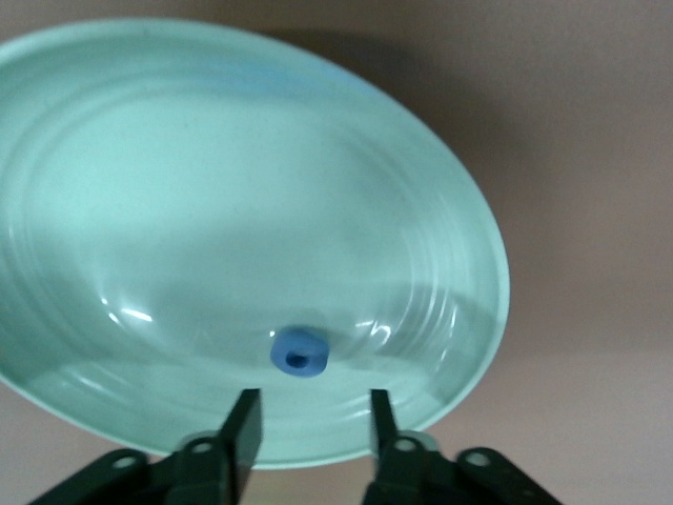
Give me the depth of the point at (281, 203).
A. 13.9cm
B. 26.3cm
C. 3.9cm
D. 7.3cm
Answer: A.
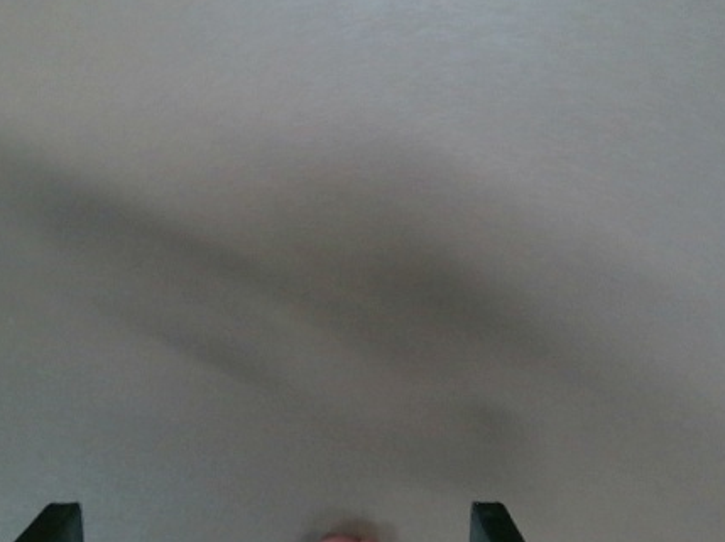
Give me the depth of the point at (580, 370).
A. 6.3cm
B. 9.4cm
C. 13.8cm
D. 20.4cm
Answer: D.
